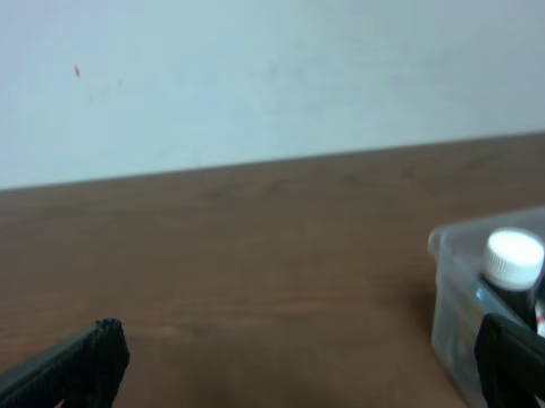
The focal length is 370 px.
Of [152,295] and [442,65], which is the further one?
[442,65]

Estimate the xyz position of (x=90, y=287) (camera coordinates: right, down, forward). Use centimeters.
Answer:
(-18.4, 8.5, 38.1)

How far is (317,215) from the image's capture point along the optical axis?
0.462 m

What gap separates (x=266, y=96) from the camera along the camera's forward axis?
55.8 cm

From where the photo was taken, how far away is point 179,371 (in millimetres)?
286

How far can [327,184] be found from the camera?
1.748 ft

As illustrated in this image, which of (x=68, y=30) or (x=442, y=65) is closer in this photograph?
(x=68, y=30)

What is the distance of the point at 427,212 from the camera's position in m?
0.446

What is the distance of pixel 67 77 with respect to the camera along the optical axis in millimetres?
517

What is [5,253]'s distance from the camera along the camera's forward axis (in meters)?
0.449

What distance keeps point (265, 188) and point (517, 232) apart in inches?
14.24

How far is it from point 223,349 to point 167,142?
37.2 cm

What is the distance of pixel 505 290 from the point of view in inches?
8.07

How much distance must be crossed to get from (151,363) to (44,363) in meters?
0.250

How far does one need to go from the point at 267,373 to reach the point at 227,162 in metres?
0.390

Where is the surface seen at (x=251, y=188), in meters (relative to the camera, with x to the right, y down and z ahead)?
(-0.029, -0.022, 0.538)

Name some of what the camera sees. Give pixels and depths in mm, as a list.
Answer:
- bottle (516, 260): 197 mm

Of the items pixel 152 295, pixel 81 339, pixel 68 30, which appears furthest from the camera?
pixel 68 30
